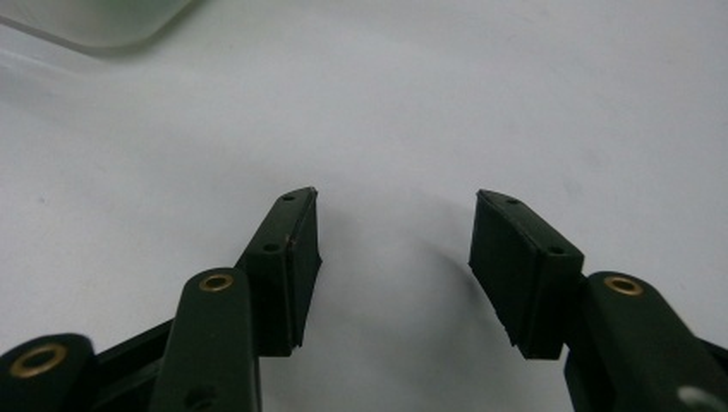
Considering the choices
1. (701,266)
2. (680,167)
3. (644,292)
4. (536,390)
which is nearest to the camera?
(644,292)

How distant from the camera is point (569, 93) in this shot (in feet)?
0.533

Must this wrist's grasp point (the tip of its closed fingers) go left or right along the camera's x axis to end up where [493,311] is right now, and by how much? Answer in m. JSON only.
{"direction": "right", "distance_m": 0.029}

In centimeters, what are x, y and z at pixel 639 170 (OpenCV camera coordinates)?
(10.7, -1.3, 14.3)

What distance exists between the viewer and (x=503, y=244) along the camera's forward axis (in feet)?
0.255

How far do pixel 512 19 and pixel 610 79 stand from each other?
55 millimetres

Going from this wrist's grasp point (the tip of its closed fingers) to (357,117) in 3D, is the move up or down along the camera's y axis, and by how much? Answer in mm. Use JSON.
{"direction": "up", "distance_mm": 39}

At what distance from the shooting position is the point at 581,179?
0.137m

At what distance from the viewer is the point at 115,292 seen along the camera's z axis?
0.096 m

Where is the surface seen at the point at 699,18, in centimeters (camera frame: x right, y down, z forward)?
(19.0, -10.6, 21.1)

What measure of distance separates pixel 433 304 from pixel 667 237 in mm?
90

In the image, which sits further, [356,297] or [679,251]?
[679,251]

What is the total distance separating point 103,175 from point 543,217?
141 millimetres

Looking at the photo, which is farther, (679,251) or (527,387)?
(679,251)

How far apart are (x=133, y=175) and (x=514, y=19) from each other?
18.4 cm

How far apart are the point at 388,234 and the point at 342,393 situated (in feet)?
0.152

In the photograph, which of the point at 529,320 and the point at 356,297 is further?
the point at 356,297

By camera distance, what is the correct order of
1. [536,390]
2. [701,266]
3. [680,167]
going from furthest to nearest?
[680,167] → [701,266] → [536,390]

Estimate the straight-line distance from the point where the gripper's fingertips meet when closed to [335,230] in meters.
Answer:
0.017

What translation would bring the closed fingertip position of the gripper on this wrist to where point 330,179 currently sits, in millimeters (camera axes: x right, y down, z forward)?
(-20, -15, 11)

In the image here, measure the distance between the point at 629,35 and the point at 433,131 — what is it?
0.453 feet

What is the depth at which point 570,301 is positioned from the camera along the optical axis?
6.6 cm

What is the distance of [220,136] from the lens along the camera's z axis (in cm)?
12.7

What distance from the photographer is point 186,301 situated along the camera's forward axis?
0.201 ft

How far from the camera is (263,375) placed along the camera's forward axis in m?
0.091

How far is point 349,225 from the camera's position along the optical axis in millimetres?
115

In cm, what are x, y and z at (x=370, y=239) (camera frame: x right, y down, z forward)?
(0.2, 1.0, 11.4)
